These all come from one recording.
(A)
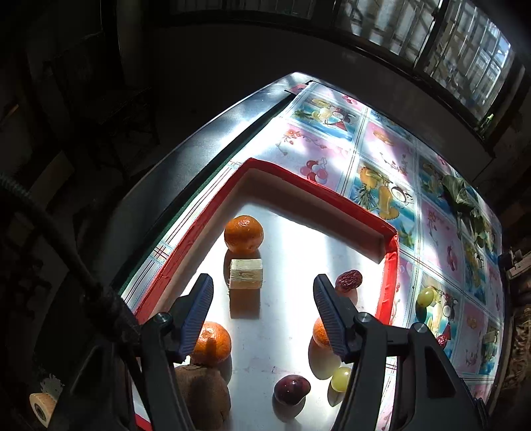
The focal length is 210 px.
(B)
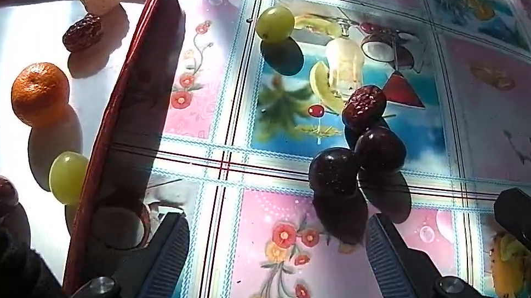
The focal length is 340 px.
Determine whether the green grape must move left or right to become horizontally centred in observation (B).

right

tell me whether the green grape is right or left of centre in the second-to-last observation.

right

